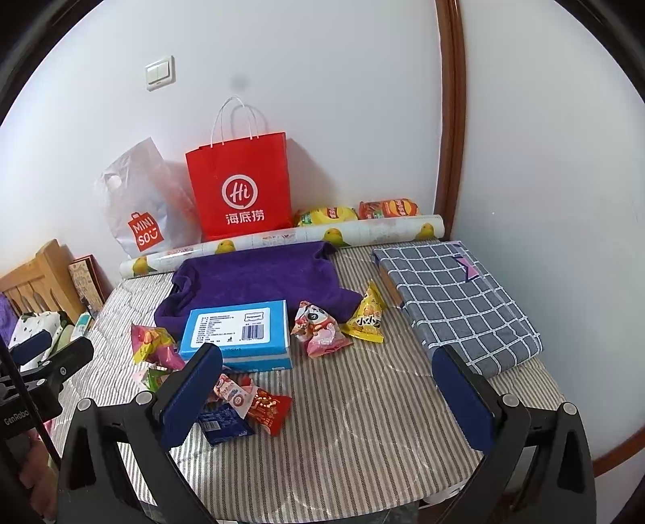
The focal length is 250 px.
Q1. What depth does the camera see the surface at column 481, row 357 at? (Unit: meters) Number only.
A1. 0.303

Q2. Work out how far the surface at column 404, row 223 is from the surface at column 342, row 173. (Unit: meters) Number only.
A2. 0.225

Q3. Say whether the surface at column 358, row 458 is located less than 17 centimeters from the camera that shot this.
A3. no

